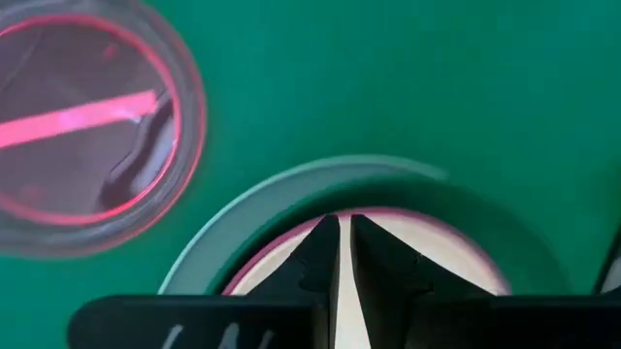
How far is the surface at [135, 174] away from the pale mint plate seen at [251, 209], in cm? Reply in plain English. Estimated: 7.5 centimetres.
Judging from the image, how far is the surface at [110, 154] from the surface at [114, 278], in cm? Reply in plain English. I get 7.6 centimetres.
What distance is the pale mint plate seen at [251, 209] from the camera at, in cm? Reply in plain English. It's 19.1 centimetres away.
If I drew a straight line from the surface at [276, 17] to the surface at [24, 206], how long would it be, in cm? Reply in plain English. Around 19.0 centimetres, point to point.
